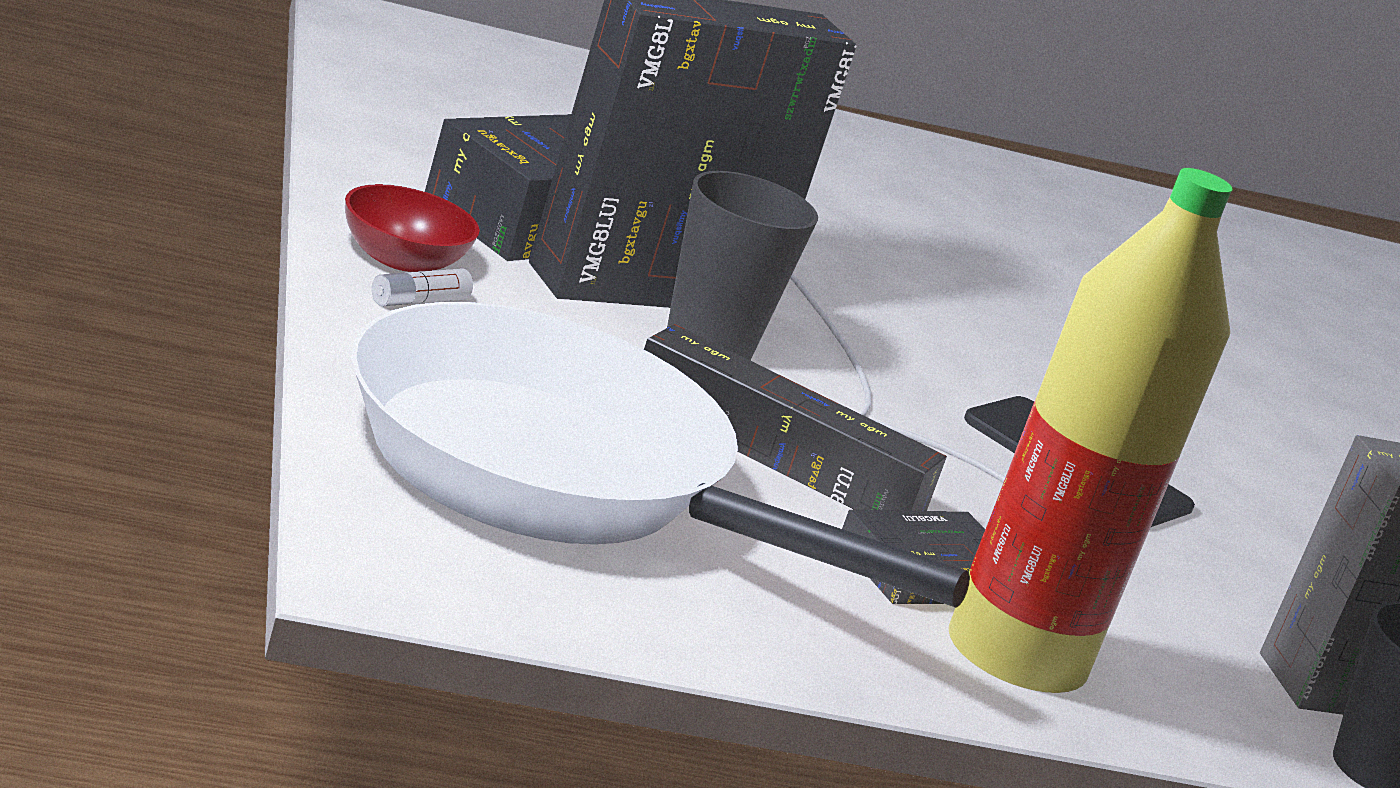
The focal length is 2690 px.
How long would a straight line from the bowl at (408,227) to the box at (806,429) be, in feet? Format: JSON
Answer:
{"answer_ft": 1.1}
In the actual world, the battery at (422,287) is how far from the cup at (737,257), in feet? Format: JSON
Answer:
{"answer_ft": 0.7}
Give the 3D distance separating the point at (831,491) and the point at (571,203). Measure in feet. Format: JSON
Answer:
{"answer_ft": 1.0}
Is the bowl at (408,227) nearer than 4ft to the camera or not? Format: JSON
Answer:
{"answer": false}
What's the 3D distance the point at (847,205) to the point at (1279,622), in feet? Format: JSON
Answer:
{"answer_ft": 2.2}
